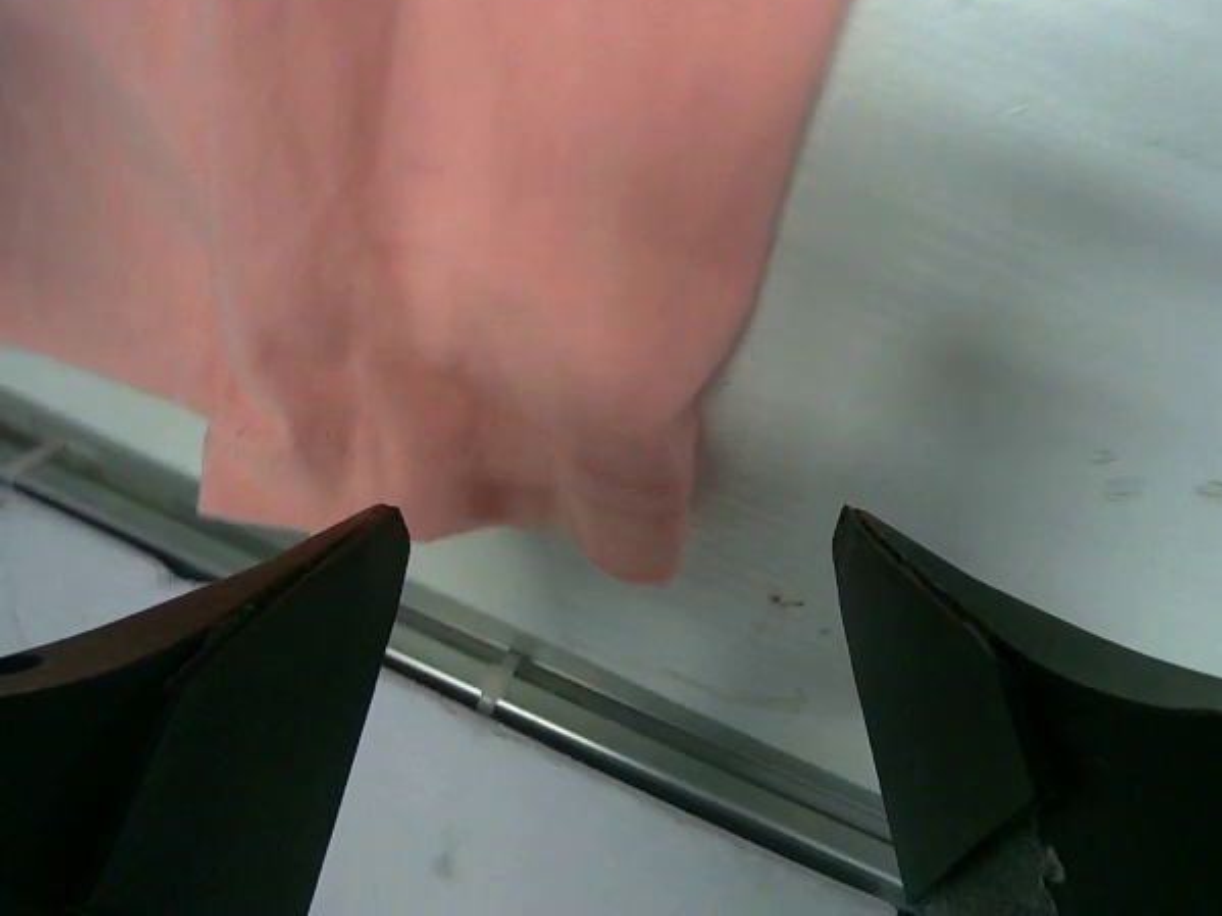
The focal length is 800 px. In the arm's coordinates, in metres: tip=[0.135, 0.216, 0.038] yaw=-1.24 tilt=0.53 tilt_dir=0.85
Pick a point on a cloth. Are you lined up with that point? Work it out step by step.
Cloth: at (419, 207)
Where the gripper would land: (639, 495)
Gap right in the image ≈ -0.049 m
Gap up in the image ≈ 0.053 m
Image right, in the arm's axes = (cos(yaw), sin(yaw)) = (cos(-1.24), sin(-1.24)) = (0.325, -0.946)
Image up, in the arm's axes = (-sin(yaw), cos(yaw)) = (0.946, 0.325)
Move = gap right × image right + gap up × image up = -0.049 × (0.325, -0.946) + 0.053 × (0.946, 0.325) = (0.034, 0.064) m
Goal = tip + move = (0.135, 0.216) + (0.034, 0.064) = (0.169, 0.280) m
Length of the move = √(0.034² + 0.064²) = 0.072 m
Lined up (within 0.02 m)? 0.072 ≥ 0.02, so no
